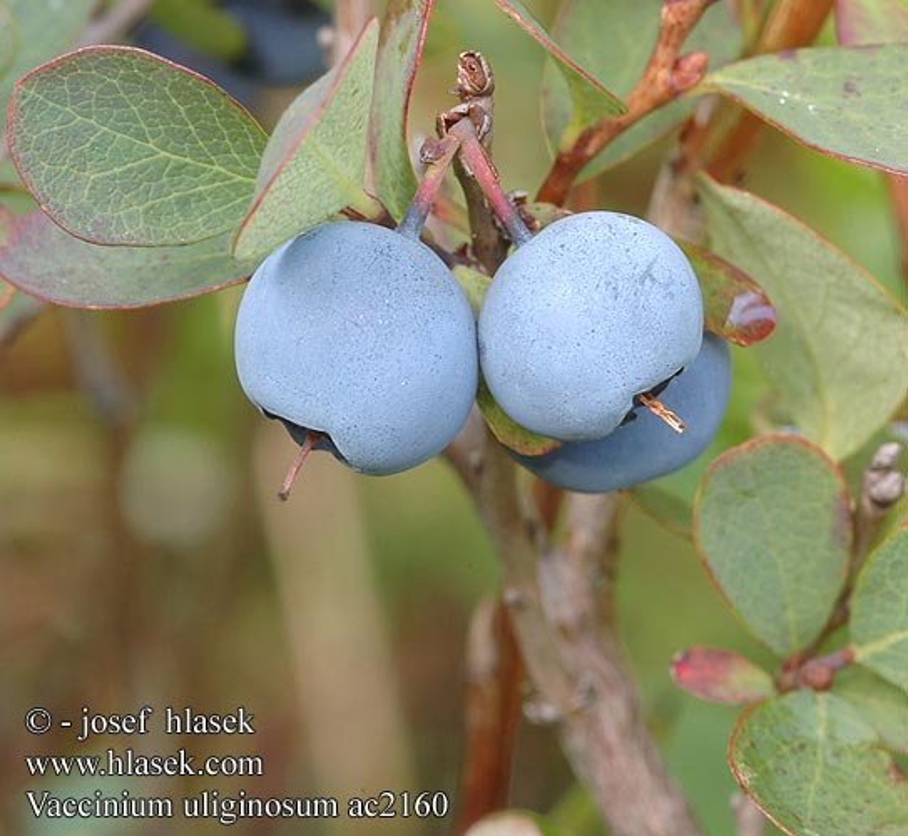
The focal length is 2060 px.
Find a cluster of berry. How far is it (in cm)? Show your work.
Location: (527, 343)
Edge pixels: (236, 333), (728, 363)
Size in the image = sqrt((728 - 236)^2 + (363 - 333)^2) = 493 px
True size: about 1.8 cm
Depth = focal length * true size / size in the image = 2060 * 1.8 / 493 = 7.5 cm
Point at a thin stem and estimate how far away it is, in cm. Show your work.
Location: (865, 532)
Edge pixels: (796, 666), (897, 443)
Size in the image = sqrt((897 - 796)^2 + (666 - 443)^2) = 245 px
True size: about 1.2 cm
Depth = focal length * true size / size in the image = 2060 * 1.2 / 245 = 10.1 cm
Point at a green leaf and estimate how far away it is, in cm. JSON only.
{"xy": [134, 147], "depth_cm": 8.1}
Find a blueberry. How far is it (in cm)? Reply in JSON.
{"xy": [358, 346], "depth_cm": 7.6}
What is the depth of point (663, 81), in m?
0.091
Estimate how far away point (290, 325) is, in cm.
7.7
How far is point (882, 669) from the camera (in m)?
0.094
